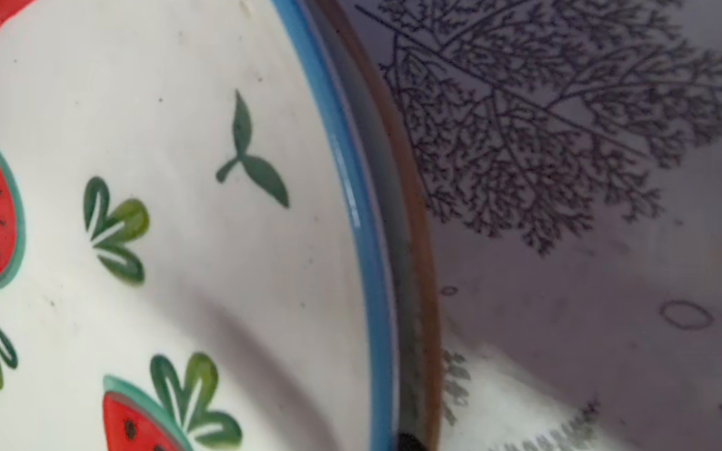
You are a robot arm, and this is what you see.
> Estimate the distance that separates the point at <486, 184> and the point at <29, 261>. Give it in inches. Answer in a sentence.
It's about 4 in.
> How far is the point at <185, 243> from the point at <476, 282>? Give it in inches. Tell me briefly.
Just about 2 in.
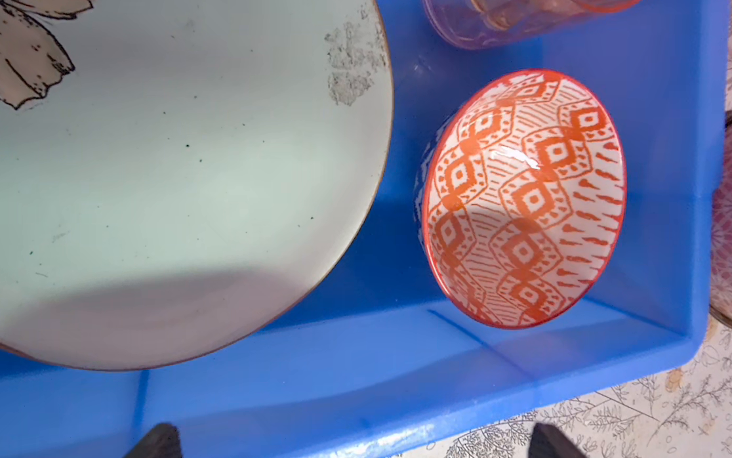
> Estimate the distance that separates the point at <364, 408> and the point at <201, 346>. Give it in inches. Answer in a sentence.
It's about 3 in.
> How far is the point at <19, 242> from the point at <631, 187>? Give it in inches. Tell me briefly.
Just about 11 in.
